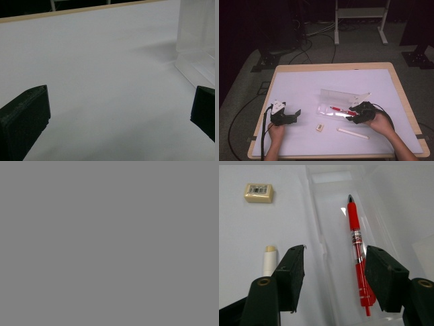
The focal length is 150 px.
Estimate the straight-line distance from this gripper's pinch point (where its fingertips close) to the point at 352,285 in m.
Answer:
0.065

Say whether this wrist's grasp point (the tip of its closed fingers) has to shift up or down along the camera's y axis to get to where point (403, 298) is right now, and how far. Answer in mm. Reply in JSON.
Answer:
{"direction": "down", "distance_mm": 19}

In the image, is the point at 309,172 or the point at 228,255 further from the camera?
the point at 309,172

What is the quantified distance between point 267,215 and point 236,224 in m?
0.038

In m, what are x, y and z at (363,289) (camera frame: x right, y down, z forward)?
(0.038, 0.045, 0.151)

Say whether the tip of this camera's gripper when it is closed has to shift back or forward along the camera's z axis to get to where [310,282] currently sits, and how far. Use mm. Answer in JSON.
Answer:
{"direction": "forward", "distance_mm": 46}

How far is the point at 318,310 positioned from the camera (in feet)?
0.484

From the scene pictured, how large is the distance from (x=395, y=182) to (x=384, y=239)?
0.214 ft

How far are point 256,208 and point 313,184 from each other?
87mm

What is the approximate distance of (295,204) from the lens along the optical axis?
196mm

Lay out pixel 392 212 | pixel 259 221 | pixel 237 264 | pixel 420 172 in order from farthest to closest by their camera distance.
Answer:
pixel 392 212 > pixel 259 221 > pixel 237 264 > pixel 420 172

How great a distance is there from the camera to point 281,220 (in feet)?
0.608

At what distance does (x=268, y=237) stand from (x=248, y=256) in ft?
0.105

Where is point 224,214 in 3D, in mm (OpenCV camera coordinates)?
(-132, -41, 182)

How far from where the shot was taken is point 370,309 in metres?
0.152

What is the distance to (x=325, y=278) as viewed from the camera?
0.161m

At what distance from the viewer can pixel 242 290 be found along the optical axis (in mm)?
149

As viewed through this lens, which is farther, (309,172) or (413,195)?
(309,172)

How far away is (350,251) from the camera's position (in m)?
0.176

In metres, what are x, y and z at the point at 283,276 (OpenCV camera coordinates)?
(-0.021, 0.015, 0.070)

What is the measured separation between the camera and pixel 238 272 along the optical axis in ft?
0.510

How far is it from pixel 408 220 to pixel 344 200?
8.8cm

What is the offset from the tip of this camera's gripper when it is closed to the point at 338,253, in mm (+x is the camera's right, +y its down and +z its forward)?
(11, 3, 61)

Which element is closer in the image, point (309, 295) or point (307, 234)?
point (309, 295)

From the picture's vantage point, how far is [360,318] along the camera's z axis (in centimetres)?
14.8

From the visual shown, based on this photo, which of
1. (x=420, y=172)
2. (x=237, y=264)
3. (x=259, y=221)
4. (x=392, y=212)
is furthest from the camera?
(x=392, y=212)

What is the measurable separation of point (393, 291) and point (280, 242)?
0.136m
